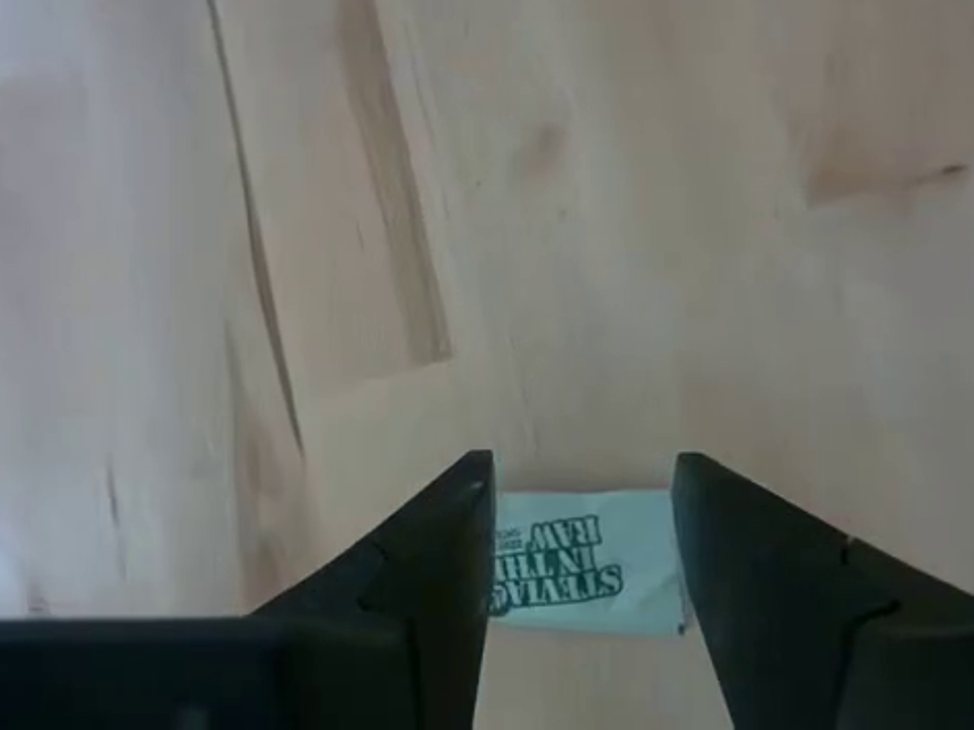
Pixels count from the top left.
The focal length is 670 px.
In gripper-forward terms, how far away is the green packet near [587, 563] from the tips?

2.7 cm

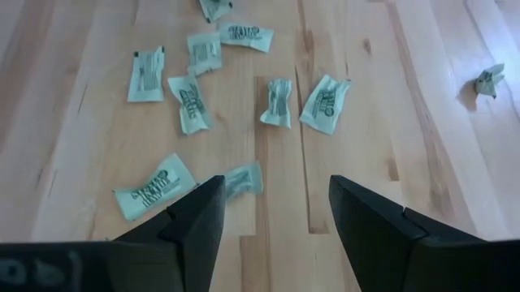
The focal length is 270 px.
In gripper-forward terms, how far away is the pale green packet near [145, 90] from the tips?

16.2 cm

